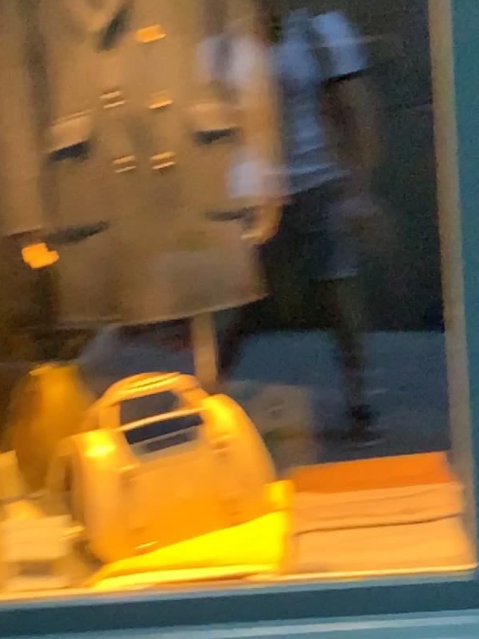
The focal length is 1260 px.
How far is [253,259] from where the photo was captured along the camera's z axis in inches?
100

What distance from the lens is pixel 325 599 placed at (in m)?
2.25

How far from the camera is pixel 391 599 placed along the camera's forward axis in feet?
7.41

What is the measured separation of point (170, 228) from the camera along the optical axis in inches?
101

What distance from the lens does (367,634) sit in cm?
219

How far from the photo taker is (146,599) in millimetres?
2247

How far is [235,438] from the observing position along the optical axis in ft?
8.58
